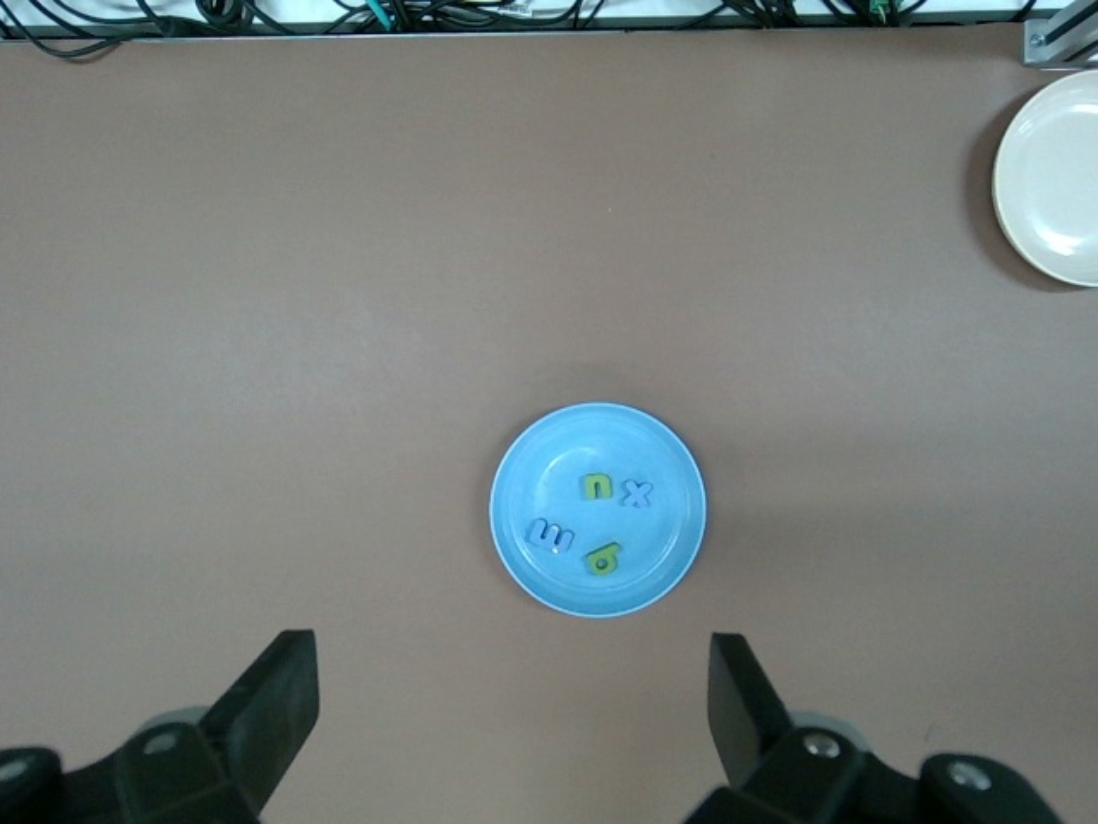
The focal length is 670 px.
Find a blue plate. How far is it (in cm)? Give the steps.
Position in the image: (596, 510)
Edge pixels: (522, 586), (674, 434)
Apparent size = √((674 - 522)² + (586 - 434)²) = 215 px
Physical size ≈ 20.0 cm
Depth = focal length × physical size / apparent size = 670 × 20.0 / 215 = 62.3 cm
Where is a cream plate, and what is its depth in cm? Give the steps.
Position in the image: (1047, 162)
Edge pixels: (1045, 88), (1045, 272)
Apparent size = 272 - 88 = 184 px
Physical size ≈ 17.0 cm
Depth = focal length × physical size / apparent size = 670 × 17.0 / 184 = 61.9 cm
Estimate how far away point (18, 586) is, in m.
0.630
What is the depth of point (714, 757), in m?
0.648
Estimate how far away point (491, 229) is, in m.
0.630
